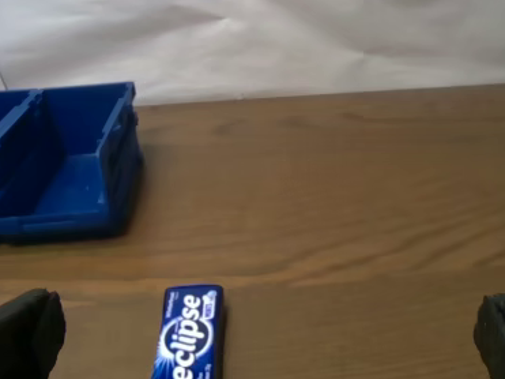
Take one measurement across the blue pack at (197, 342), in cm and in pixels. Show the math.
Physical size: about 3.8 cm
Opposite edges: (159, 339), (222, 344)
Size in pixels = sqrt((222 - 159)^2 + (344 - 339)^2) = 63 px
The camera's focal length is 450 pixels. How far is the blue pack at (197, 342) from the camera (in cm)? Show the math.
Depth = focal length * physical size / size in pixels = 450 * 3.8 / 63 = 27.1 cm
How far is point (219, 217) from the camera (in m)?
0.40
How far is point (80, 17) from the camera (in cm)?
52.8
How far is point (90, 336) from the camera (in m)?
0.29
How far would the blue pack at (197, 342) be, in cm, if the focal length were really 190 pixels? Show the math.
Depth = focal length * physical size / size in pixels = 190 * 3.8 / 63 = 11.5 cm
